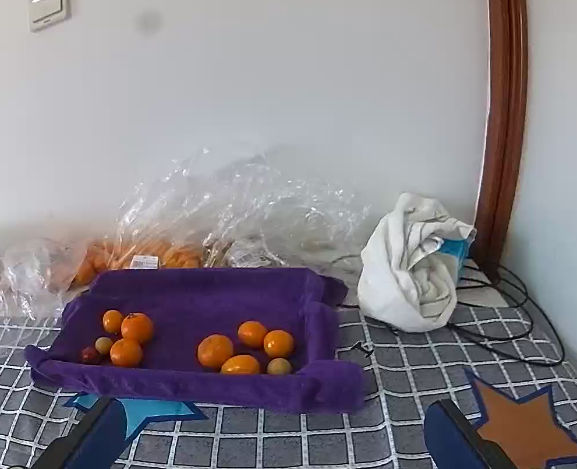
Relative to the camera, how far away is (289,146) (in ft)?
1.989

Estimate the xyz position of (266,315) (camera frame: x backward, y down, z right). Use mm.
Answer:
(-469, 107, -29)

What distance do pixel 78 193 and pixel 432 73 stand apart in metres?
0.685

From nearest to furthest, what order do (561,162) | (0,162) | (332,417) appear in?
(332,417), (561,162), (0,162)

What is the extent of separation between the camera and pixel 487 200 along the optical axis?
62.4cm

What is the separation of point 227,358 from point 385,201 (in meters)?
0.422

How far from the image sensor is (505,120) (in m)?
0.552

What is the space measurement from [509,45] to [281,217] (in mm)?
530

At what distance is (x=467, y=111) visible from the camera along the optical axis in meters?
0.586

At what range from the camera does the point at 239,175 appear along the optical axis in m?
0.599

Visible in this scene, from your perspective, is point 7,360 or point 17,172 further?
point 17,172

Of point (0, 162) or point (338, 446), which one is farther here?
point (0, 162)

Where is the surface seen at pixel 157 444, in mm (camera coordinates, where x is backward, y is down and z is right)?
(-290, 202, -130)

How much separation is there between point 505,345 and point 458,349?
77 millimetres

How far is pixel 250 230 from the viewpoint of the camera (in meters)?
0.584

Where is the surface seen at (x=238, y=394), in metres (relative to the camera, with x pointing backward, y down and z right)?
(-0.333, 0.159, -0.050)

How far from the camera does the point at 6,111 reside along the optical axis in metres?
0.521

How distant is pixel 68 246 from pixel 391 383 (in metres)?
0.566

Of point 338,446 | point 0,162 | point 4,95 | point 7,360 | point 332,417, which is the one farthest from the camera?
point 0,162

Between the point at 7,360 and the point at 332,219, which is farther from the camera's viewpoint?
the point at 332,219

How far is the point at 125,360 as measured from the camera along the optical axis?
1.201 ft

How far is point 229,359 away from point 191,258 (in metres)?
0.245

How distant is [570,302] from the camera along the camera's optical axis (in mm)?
427
